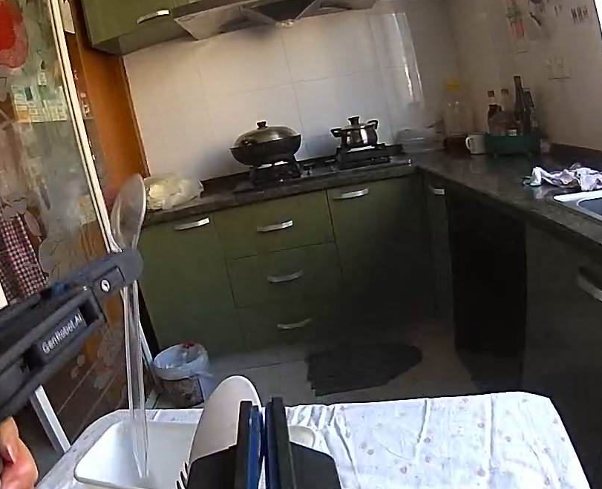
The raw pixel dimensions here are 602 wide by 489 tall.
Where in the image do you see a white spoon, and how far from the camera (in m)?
[220, 418], 0.131 m

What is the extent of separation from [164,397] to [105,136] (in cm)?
121.8

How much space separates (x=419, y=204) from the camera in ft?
6.08

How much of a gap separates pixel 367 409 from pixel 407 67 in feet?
7.01

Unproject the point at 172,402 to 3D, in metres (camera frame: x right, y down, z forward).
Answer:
(-0.554, 0.682, 1.847)

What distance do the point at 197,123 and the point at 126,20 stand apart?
680 millimetres

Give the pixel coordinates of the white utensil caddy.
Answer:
(116, 481)

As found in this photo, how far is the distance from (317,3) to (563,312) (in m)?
1.75

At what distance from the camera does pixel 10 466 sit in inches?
6.00

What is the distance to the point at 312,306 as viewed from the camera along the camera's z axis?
198.1 centimetres

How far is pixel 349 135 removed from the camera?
2.03 metres

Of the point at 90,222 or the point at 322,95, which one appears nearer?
the point at 90,222

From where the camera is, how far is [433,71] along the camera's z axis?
2.25m

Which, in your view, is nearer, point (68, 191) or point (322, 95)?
point (68, 191)

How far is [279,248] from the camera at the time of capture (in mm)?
1900

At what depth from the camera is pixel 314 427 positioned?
48.2cm

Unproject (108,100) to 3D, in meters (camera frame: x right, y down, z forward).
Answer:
(-0.900, -0.722, 1.999)

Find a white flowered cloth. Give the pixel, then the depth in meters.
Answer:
(465, 470), 0.373 meters

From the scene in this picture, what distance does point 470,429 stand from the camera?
42.7 cm

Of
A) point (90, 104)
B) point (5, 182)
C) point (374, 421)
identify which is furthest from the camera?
point (90, 104)
